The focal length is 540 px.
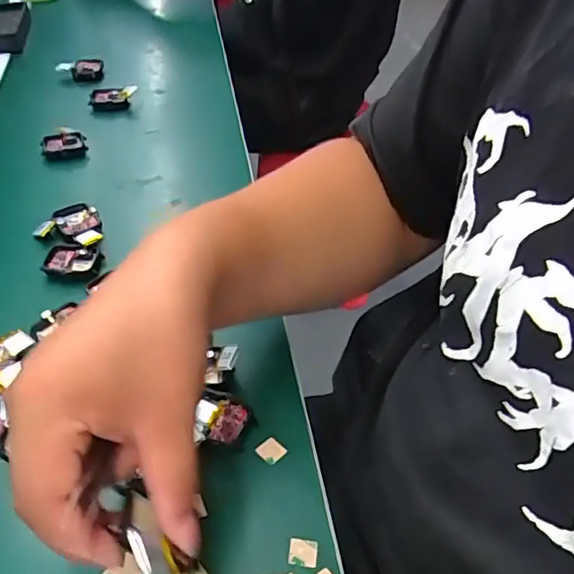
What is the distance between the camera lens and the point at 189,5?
984mm

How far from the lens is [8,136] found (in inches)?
23.91

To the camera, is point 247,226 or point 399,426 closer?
point 247,226

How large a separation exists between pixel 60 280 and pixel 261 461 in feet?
0.761

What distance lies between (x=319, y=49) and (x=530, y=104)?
0.921 meters

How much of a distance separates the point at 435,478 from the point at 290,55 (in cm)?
95.2

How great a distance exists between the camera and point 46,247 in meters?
0.477

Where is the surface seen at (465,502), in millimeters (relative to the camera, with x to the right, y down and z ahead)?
(94, 116, 286)

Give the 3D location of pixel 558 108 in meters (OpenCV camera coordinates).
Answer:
(0.109, -0.069, 0.251)

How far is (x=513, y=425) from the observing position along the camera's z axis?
0.268 metres

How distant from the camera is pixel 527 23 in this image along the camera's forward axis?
0.924 ft

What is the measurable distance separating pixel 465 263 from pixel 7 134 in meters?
0.532

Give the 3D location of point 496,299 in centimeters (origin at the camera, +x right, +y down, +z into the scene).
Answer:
(9.7, 0.9, 27.0)

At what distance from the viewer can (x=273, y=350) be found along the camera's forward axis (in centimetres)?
40.7

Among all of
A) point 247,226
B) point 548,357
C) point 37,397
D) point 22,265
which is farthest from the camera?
point 22,265

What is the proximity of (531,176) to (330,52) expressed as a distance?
0.958 metres

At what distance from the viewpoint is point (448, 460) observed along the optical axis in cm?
29.9

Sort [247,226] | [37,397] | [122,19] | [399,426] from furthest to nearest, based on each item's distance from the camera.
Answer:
[122,19] > [399,426] > [247,226] > [37,397]

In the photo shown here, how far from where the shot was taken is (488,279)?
276 mm

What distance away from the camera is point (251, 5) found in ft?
3.890

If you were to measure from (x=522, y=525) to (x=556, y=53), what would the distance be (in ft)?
0.682

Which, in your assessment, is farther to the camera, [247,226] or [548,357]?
[247,226]

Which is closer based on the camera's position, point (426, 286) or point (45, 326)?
point (45, 326)
